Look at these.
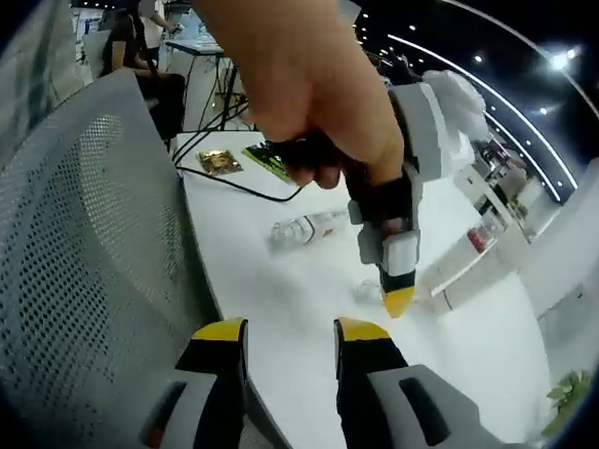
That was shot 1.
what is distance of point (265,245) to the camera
9.9 inches
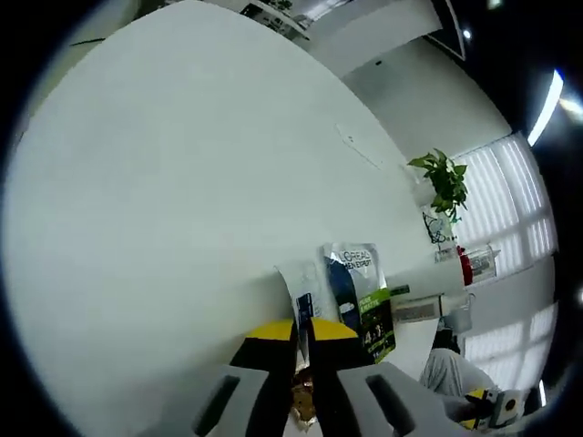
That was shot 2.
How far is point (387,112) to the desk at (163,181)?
122.8 inches
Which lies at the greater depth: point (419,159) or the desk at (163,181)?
point (419,159)
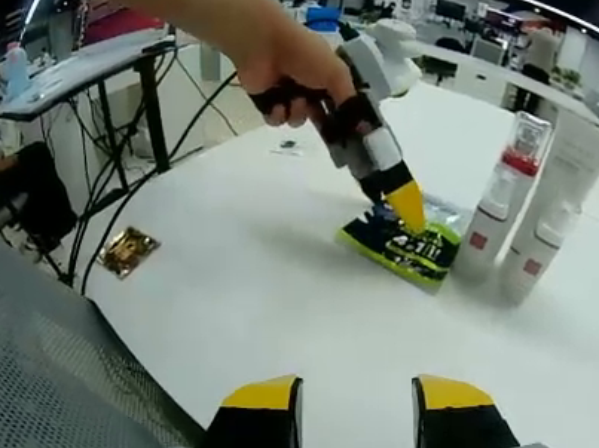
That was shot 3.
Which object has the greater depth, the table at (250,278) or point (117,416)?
the table at (250,278)
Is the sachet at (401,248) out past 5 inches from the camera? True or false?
true
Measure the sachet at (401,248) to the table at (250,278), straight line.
6.1 inches
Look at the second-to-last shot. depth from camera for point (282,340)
3.3 inches
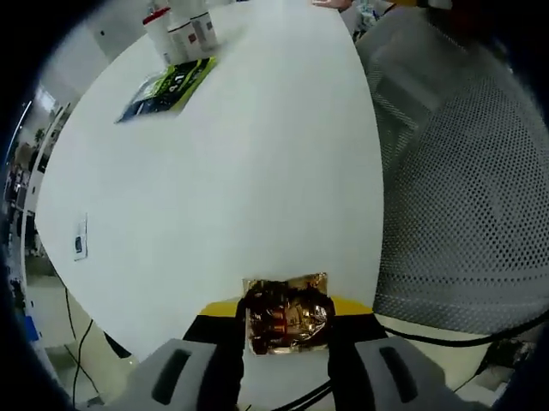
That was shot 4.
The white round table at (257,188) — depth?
5.4 inches
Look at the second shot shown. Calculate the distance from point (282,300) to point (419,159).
47.9 inches
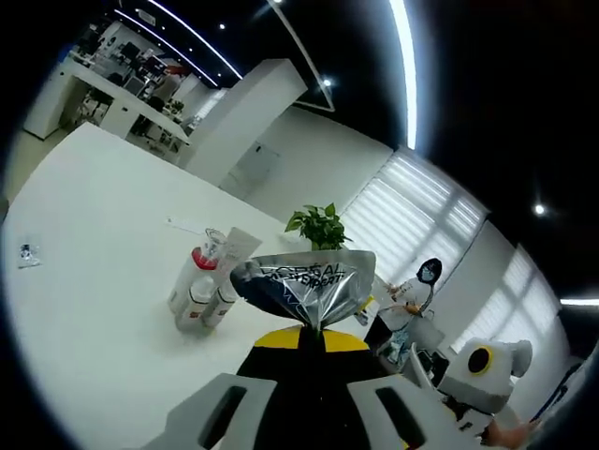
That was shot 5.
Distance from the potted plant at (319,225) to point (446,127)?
85.6 inches
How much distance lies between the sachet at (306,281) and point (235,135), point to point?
117.4 inches
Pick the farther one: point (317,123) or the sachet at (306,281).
point (317,123)
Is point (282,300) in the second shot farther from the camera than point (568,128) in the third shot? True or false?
false
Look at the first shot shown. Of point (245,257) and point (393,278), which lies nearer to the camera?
point (393,278)
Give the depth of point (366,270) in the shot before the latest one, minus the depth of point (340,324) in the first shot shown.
1.0 inches
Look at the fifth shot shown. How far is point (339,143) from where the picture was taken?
116.7 inches
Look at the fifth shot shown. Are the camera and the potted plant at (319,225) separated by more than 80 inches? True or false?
false
